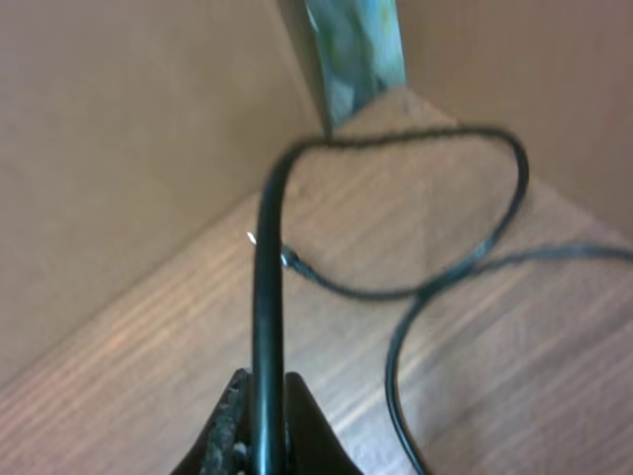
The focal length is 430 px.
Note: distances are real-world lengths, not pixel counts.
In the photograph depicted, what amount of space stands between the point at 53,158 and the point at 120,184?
0.042 m

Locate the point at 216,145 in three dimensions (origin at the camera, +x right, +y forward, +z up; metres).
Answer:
(-0.066, 0.276, 0.060)

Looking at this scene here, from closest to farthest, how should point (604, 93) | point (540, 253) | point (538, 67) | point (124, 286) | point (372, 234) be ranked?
point (604, 93) → point (538, 67) → point (540, 253) → point (372, 234) → point (124, 286)

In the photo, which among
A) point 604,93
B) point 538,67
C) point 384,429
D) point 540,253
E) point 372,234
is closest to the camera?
point 604,93

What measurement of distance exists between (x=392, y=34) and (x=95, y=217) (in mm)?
232

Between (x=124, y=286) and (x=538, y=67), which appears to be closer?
(x=538, y=67)

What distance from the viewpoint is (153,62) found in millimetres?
214

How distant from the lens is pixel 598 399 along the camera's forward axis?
216 mm

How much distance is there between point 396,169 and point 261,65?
11.5 cm

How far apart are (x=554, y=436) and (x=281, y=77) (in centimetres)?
24.6

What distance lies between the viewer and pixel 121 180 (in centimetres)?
25.0

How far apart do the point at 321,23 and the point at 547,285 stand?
0.205m

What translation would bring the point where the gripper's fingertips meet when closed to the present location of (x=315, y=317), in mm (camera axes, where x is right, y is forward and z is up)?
(8, 175, -16)

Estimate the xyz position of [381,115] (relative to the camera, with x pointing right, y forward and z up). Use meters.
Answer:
(0.049, 0.328, 0.092)

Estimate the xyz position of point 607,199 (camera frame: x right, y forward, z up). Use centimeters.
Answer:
(14.9, 23.3, 1.9)

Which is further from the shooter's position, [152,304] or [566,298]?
[152,304]

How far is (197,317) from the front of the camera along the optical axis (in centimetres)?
29.1

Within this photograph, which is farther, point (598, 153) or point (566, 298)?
point (566, 298)

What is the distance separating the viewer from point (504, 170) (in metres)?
0.282

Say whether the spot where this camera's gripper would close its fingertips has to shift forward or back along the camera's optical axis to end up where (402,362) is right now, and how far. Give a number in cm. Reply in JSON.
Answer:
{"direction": "forward", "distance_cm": 15.1}

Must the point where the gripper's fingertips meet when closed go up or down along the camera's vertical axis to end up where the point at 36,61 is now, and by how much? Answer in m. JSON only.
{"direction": "up", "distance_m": 0.114}

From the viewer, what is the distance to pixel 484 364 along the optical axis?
0.769ft

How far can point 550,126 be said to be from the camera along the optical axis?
231 mm

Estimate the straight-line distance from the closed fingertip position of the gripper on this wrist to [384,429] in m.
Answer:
0.160

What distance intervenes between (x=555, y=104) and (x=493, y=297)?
10.4cm

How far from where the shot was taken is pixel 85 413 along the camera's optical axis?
0.279 meters

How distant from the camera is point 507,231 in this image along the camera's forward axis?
264 mm
